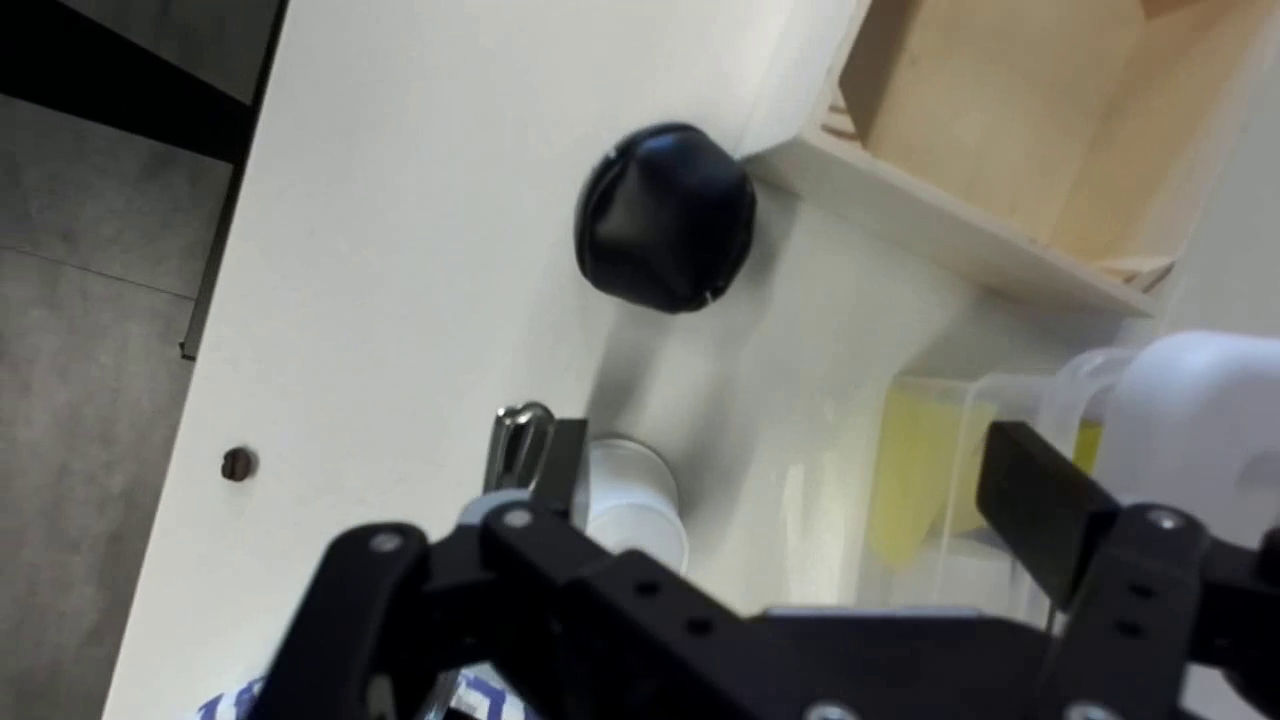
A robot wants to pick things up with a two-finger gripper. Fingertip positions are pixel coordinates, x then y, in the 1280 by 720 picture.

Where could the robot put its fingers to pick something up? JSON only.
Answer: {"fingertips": [[629, 101], [668, 340]]}

